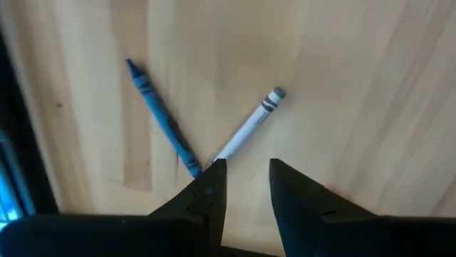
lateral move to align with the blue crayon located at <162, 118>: 0.055 meters to the left
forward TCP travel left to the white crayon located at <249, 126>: 0.046 meters
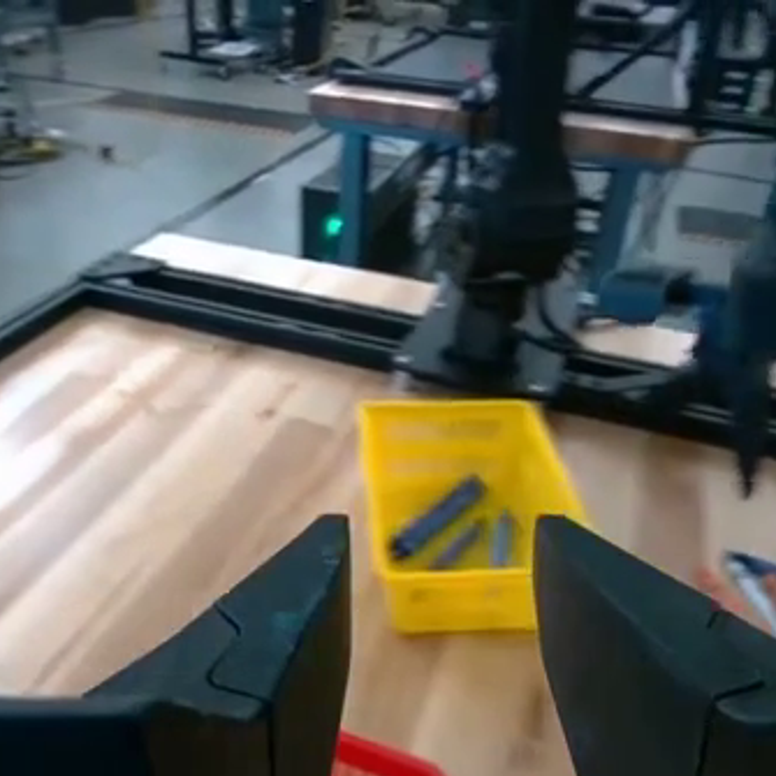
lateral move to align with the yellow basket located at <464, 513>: 0.040 meters to the right
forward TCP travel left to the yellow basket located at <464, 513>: 0.331 meters
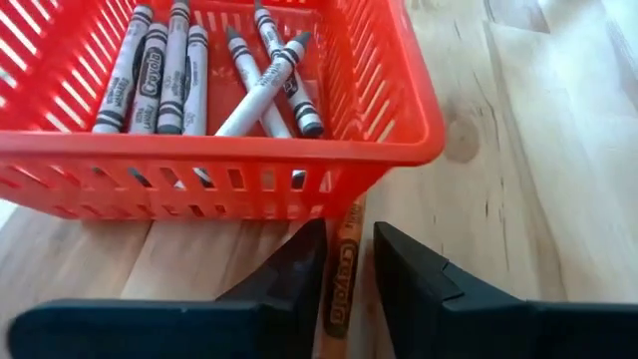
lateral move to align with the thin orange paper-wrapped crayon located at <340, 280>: 0.004 meters to the left
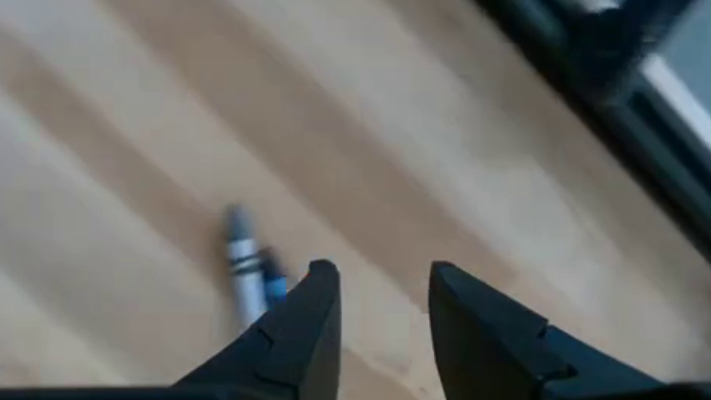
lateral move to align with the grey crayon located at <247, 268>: 0.045 meters to the left
